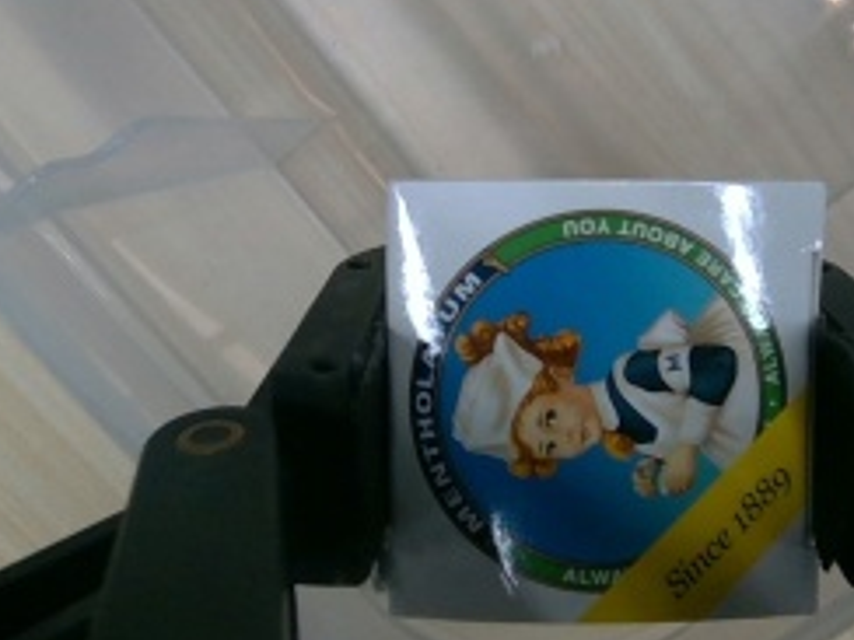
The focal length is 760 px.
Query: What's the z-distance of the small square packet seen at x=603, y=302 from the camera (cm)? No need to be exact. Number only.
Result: 8
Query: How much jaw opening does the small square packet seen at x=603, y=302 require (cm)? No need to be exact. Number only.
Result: 4
